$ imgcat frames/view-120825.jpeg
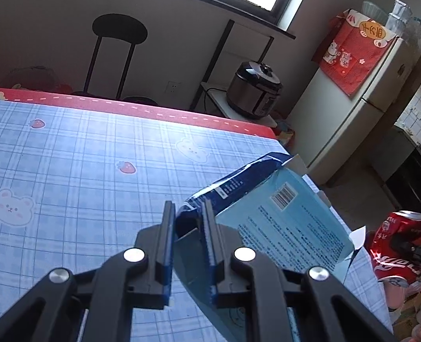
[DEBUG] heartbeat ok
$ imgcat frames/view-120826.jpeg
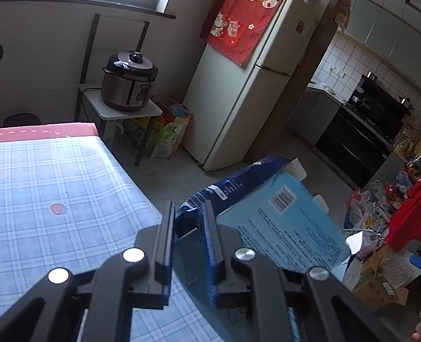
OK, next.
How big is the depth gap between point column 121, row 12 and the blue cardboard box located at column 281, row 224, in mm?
917

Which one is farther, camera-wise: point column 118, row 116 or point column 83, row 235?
point column 118, row 116

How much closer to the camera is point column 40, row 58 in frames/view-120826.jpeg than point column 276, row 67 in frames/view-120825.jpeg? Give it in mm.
651

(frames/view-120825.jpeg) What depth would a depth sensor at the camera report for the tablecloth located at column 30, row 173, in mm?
274

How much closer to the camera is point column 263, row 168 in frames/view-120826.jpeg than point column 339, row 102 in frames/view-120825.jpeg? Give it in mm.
1259

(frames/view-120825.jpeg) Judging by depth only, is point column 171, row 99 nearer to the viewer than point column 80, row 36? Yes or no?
No.

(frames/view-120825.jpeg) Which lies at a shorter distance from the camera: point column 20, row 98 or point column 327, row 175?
point column 20, row 98

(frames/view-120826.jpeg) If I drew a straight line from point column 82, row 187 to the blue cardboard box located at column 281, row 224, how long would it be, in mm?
360

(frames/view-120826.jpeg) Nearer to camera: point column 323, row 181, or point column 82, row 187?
point column 82, row 187

